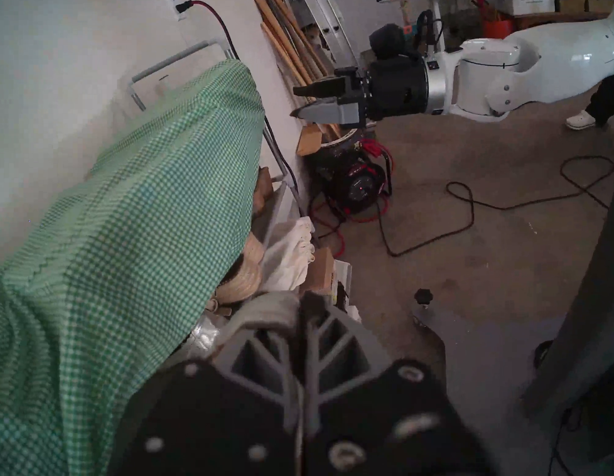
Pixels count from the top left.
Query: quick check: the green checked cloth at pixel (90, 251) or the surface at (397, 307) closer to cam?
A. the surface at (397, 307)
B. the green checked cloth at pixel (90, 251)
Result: B
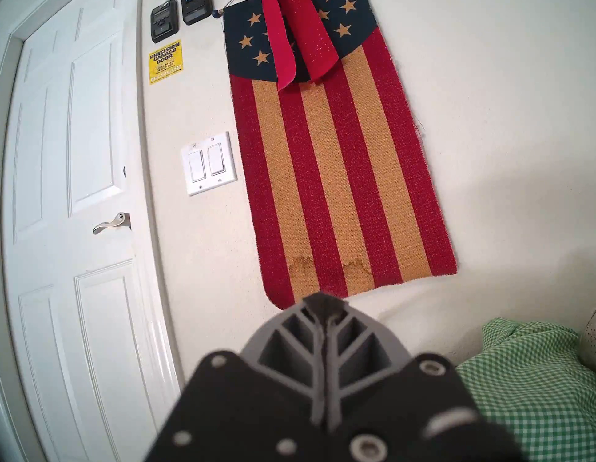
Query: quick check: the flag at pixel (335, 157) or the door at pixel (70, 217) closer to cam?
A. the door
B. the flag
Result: B
